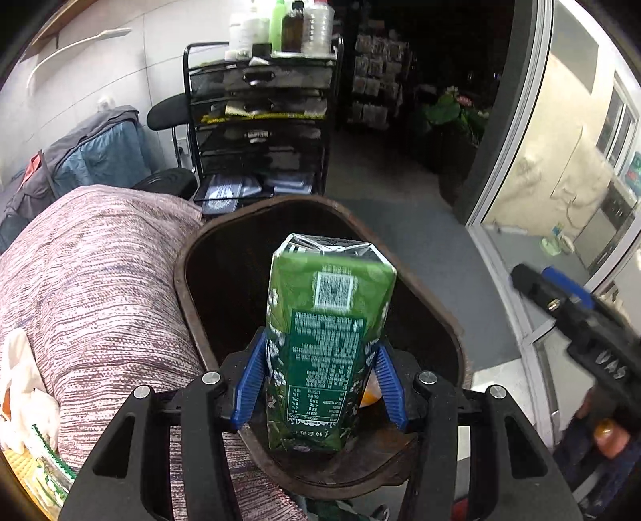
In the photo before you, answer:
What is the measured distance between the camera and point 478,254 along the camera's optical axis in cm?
123.0

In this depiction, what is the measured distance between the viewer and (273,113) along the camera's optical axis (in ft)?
1.544

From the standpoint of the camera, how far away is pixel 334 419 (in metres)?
0.098

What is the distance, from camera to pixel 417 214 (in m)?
1.431

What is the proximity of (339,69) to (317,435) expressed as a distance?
589 millimetres

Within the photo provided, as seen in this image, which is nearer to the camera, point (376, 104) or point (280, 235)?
point (280, 235)

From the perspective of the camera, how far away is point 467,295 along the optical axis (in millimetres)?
1043

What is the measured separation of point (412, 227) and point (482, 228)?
46.8 cm

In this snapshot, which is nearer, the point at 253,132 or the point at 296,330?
the point at 296,330

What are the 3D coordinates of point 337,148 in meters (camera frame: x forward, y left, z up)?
(2.023, -0.143, 1.084)

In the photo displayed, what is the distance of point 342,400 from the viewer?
96 mm

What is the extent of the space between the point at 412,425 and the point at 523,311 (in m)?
1.306

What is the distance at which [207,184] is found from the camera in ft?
1.985

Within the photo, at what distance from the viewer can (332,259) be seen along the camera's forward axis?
85 millimetres

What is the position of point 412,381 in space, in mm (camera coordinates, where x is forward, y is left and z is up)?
(76, -32, -39)

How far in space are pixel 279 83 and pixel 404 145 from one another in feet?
7.521

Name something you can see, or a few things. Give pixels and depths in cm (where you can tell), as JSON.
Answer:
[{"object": "brown trash bin", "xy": [188, 257], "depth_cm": 22.7}, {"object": "black mesh drawer cart", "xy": [261, 120]}, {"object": "green drink carton", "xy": [325, 341], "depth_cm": 8.9}, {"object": "pink woven cover", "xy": [100, 281]}]

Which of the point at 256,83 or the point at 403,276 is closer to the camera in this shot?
the point at 403,276
